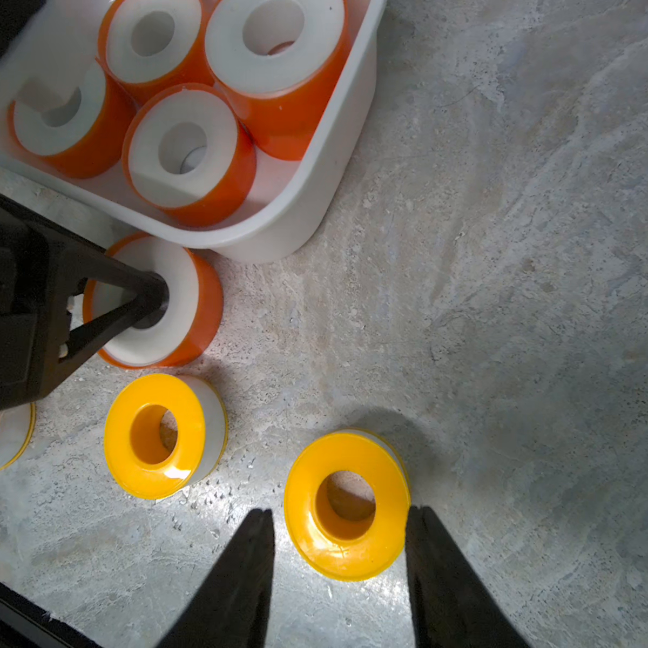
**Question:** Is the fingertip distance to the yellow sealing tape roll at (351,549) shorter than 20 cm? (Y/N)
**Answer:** Y

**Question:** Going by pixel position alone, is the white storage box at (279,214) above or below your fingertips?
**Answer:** above

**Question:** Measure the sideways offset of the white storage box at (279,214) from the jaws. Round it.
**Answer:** 2 cm to the left

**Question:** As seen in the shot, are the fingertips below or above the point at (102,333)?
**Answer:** below

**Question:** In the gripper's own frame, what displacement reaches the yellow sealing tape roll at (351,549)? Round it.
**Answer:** 1 cm to the right, then 7 cm down, then 4 cm forward

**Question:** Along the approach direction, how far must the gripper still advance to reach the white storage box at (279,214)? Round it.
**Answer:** 8 cm

